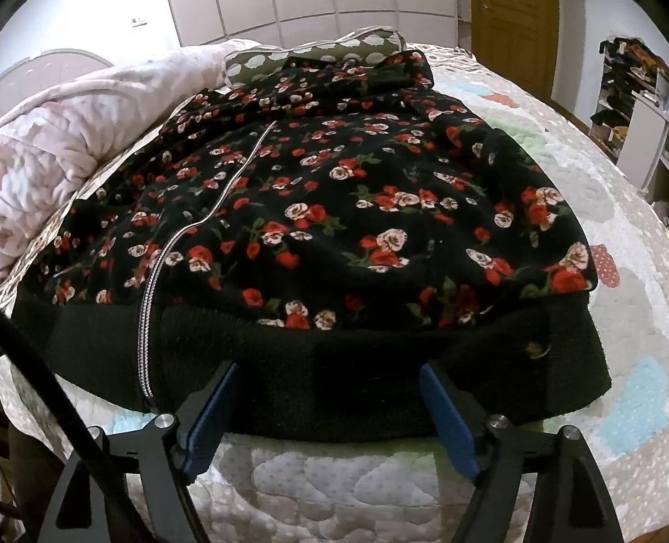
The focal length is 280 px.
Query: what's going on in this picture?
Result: a two-fingered gripper is held in front of a dark floral zip-up garment spread out on a bed.
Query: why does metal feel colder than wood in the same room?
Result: metal conducts heat away from your hand much faster than wood does.
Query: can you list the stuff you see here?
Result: there's a black jacket with red and white flowers, a bed with a patterned quilt, a pale pink duvet, a green patterned pillow, a headboard, a wooden door, some cluttered shelves and two gripper fingers.
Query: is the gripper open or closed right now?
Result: it's open
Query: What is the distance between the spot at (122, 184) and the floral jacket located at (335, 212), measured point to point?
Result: It comes to 10.6 in.
